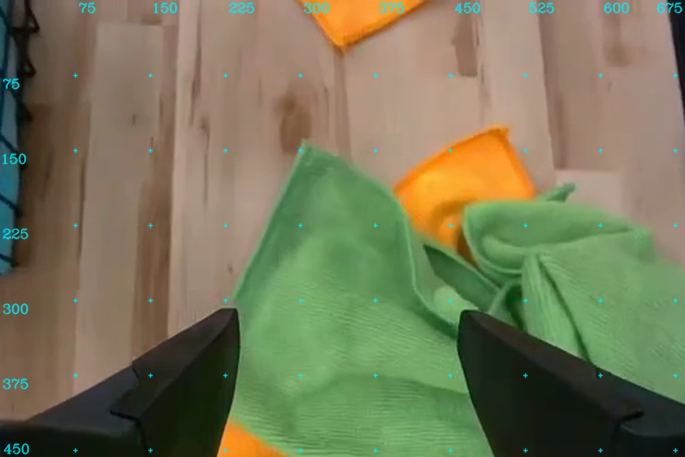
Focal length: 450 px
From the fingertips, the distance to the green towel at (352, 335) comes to 10.8 cm.
